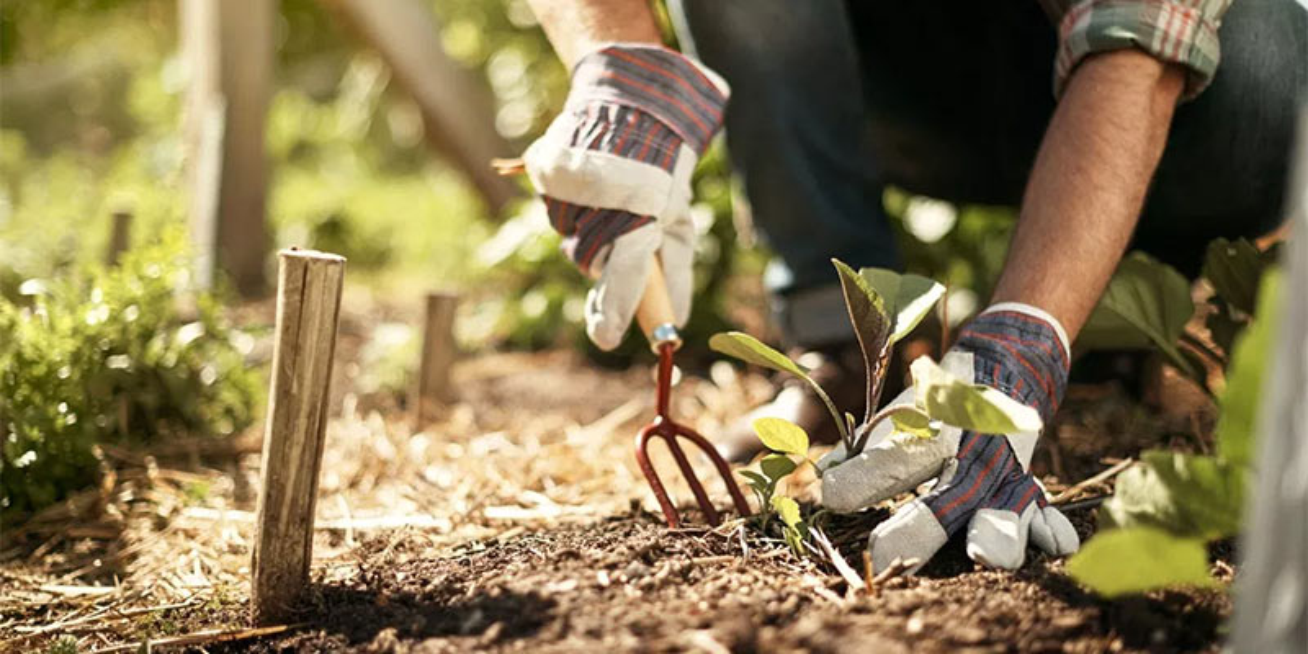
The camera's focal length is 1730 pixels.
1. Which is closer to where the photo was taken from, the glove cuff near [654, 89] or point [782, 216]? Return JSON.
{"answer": "glove cuff near [654, 89]"}
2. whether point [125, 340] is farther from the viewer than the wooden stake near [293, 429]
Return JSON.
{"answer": true}
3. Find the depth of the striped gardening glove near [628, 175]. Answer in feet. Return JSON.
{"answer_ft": 3.9}
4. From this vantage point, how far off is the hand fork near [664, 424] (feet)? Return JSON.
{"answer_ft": 3.8}
